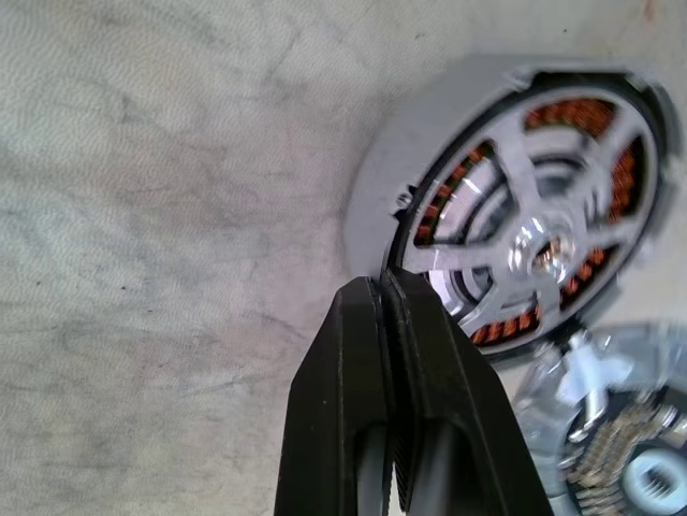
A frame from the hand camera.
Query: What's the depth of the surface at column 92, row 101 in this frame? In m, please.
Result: 0.085 m or so.
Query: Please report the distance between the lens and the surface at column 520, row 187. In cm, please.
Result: It's roughly 10.6 cm from the lens.
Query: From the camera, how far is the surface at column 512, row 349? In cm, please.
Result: Around 13.4 cm.
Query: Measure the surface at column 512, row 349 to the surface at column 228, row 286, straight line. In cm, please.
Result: Roughly 9.0 cm in a straight line.
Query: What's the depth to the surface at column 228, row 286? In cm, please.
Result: I'd say 11.4 cm.
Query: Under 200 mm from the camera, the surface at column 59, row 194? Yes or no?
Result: Yes
